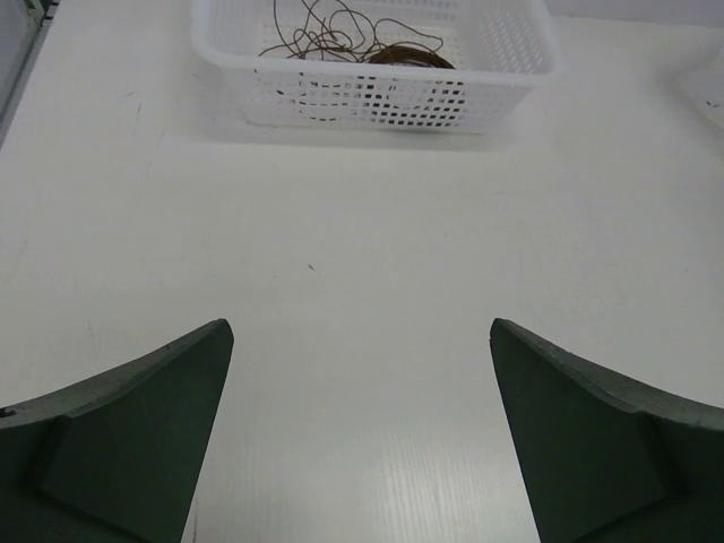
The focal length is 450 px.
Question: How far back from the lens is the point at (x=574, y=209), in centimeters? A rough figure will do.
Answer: ~47 centimeters

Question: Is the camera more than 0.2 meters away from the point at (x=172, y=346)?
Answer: No

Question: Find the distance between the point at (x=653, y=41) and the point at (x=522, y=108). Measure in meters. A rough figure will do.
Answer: ~0.30 meters

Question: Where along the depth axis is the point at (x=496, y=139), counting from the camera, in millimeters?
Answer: ~511 millimeters

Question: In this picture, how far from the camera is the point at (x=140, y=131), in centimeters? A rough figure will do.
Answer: ~45 centimeters

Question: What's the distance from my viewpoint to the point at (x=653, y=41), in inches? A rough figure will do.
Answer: ~26 inches

